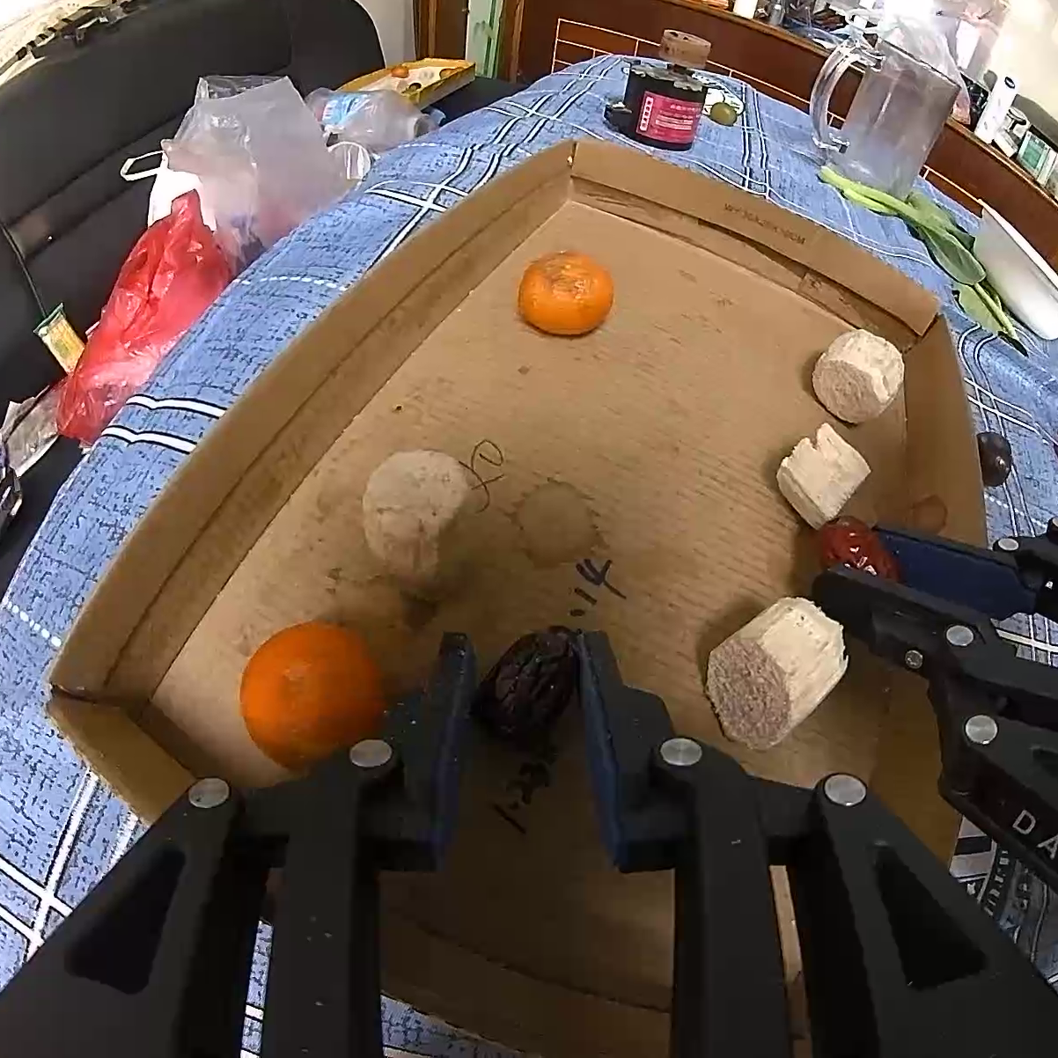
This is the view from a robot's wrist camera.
Q: Ranked by vertical place in the image, with rank 1 nearest the top edge, which of the orange fruit near (x=311, y=686) or the small orange near (x=565, y=289) has the higher-numbered rank? Answer in JSON.
A: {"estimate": "the orange fruit"}
Q: If this photo were flipped top-to-bottom, would the small orange near (x=565, y=289) be to the right or left of the orange fruit near (x=311, y=686)? Answer in JSON.
A: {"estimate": "right"}
Q: To pass between the small orange near (x=565, y=289) and the orange fruit near (x=311, y=686) without going around either, which side of the small orange near (x=565, y=289) should the fingers skim past, left or right? Answer in JSON.
A: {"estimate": "left"}
Q: Which of the small orange near (x=565, y=289) or the orange fruit near (x=311, y=686) has the larger y coordinate if y increases upward in the image? Answer in JSON.
A: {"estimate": "the small orange"}
